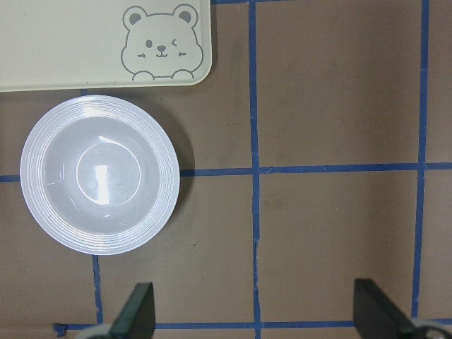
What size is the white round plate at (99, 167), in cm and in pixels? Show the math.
True size ≈ 22.0 cm
Edges: (42, 118), (157, 232)
Size in the image = √((157 − 42)² + (232 − 118)²) = 162 px
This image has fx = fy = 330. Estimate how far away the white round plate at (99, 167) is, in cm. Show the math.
Depth = focal length × true size ÷ size in the image = 330 × 22.0 ÷ 162 = 44.8 cm
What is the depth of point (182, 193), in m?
0.48
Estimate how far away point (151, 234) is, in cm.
45.9
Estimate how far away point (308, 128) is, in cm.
46.7
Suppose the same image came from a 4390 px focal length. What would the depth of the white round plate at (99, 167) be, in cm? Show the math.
Depth = focal length × true size ÷ size in the image = 4390 × 22.0 ÷ 162 = 596.2 cm
